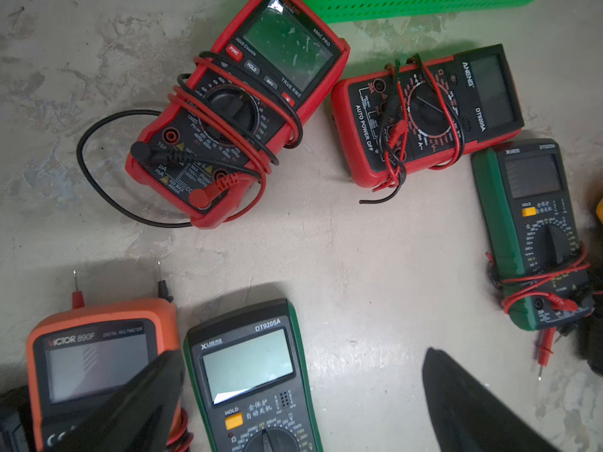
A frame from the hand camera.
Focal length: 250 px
Identify whichever of the point at [518, 26] and the point at [341, 292] lies farther from the camera.

Looks like the point at [518, 26].

What's the depth of the point at [24, 189] in this frame? Use cm.

Close to 18.9 centimetres.

Would you say the point at [282, 384] lies more than 25 centimetres from where the camera is? True or false?

false

Please tell me the depth of the point at [317, 419] as seen from the camera. Use cm.

It's 22.6 centimetres away.

dist the point at [282, 384] to the point at [310, 161]? Use cm.

About 17.3 centimetres.

Report the depth value at the point at [320, 109]. Use cm.

It's about 23.1 centimetres away.

What is the true 3D distance from the point at [518, 26] to the point at [24, 189]? Use cm.

The distance is about 49.4 centimetres.

